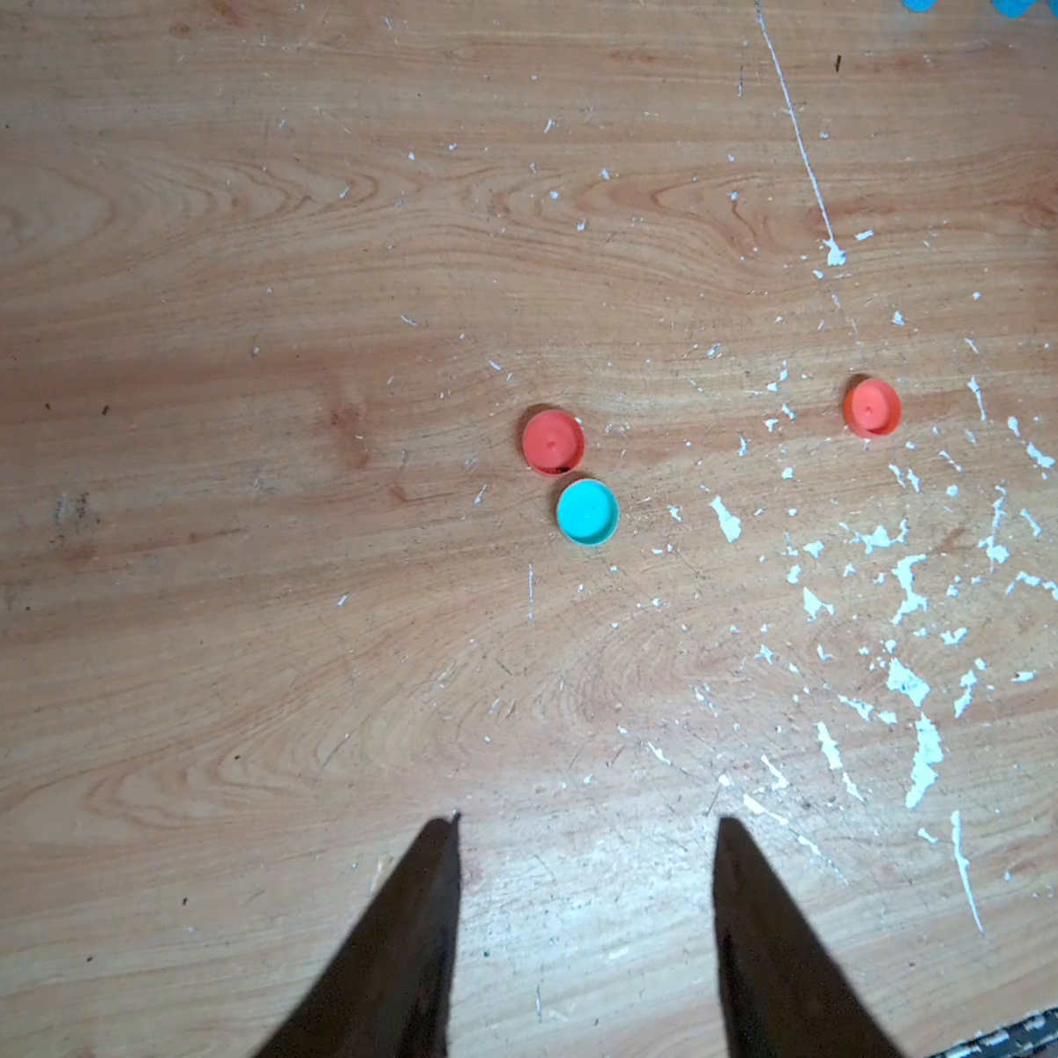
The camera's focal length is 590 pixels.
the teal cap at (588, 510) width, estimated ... 2.8 centimeters
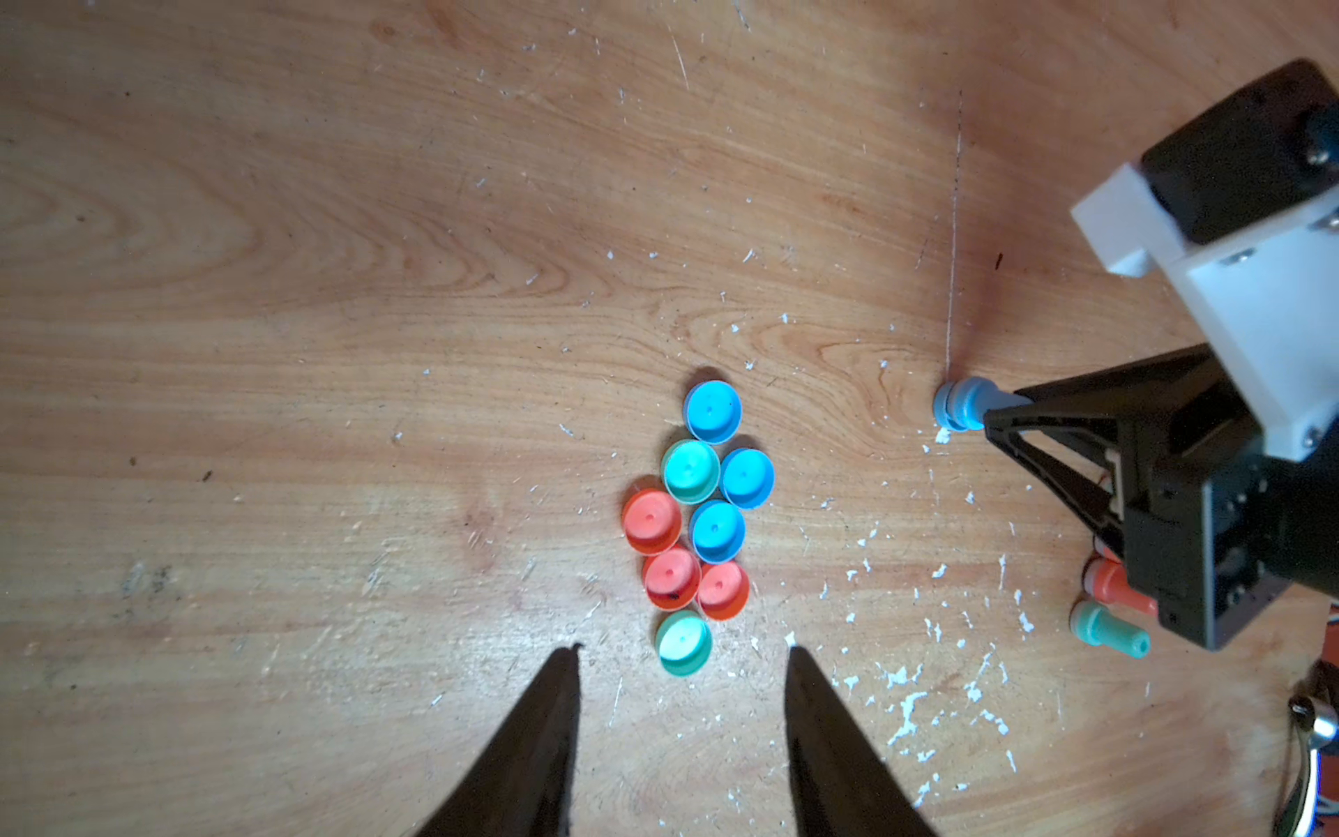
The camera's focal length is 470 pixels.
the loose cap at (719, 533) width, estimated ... 2.8 centimeters
